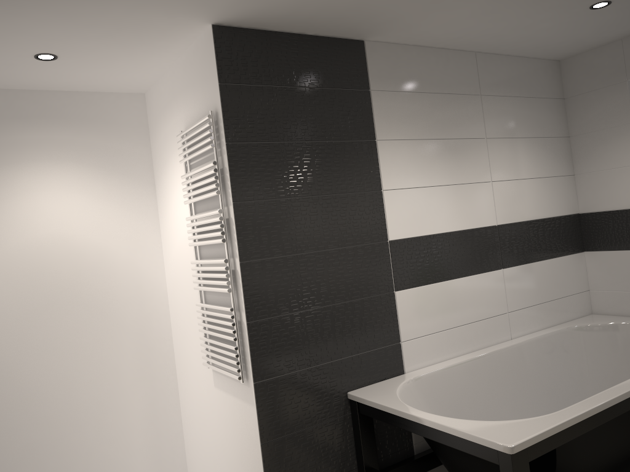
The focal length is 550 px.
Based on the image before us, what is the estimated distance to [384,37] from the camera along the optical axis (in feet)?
9.90

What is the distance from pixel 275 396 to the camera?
2.56m

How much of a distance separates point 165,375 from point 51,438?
70 cm

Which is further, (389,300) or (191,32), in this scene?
(389,300)

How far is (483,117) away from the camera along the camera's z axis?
3484 millimetres

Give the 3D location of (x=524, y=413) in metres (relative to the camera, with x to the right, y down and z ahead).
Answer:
(1.25, 1.17, 3.27)

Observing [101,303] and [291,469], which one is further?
[101,303]

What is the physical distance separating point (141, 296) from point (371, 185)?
1627 millimetres

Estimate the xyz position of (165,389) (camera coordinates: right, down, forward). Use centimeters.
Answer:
(-95, 109, 347)

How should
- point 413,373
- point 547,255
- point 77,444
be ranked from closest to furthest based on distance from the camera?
point 413,373
point 77,444
point 547,255

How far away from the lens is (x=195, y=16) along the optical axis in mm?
2450

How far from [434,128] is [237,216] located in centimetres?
139

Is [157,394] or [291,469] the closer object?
[291,469]

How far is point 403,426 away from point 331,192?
3.85 ft

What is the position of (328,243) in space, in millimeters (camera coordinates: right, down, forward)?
(71, 131, 2787)

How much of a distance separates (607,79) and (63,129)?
3539mm

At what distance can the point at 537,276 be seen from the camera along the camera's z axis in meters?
3.64

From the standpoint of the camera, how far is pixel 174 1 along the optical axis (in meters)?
2.27

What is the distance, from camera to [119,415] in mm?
3310

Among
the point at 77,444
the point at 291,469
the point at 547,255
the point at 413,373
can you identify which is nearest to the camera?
the point at 291,469

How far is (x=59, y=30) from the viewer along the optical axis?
2.42m

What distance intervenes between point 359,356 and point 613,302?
208 cm

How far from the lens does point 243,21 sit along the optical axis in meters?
2.56
